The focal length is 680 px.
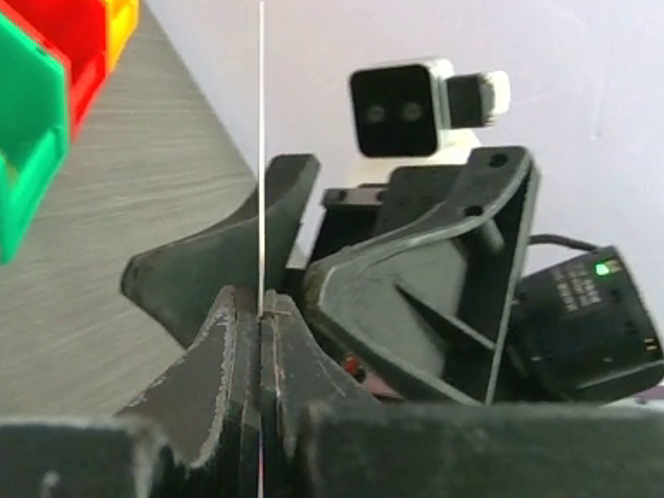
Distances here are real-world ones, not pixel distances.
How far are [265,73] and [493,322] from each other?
1.949 ft

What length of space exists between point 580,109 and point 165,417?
64.4cm

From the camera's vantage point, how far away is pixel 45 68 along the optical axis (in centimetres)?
40.7

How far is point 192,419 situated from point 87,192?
455 mm

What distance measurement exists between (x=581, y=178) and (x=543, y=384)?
396 mm

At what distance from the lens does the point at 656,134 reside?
632mm

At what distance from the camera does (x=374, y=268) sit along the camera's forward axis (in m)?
0.187

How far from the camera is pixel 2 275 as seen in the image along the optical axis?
0.390 metres

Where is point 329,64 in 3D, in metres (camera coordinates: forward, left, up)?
(0.736, 0.004, 0.200)

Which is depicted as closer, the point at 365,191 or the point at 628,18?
the point at 365,191

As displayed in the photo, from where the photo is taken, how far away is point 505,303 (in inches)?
9.02

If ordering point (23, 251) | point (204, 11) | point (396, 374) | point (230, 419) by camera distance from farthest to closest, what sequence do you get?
point (204, 11), point (23, 251), point (396, 374), point (230, 419)

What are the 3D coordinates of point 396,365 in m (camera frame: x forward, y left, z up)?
(0.188, -0.017, -0.032)

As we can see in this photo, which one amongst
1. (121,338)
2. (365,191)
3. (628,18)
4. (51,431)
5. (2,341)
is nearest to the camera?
(51,431)

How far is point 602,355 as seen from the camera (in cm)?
29.9

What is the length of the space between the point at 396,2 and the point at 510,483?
0.722 metres

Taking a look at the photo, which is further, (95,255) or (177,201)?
(177,201)

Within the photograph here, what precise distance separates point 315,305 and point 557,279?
0.578 feet

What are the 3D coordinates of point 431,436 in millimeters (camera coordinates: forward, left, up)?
(35, -5, -9)

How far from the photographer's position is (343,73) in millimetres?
732

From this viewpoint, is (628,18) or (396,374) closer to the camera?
(396,374)

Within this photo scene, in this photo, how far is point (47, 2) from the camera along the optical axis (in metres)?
0.498

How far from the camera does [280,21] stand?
0.749 m
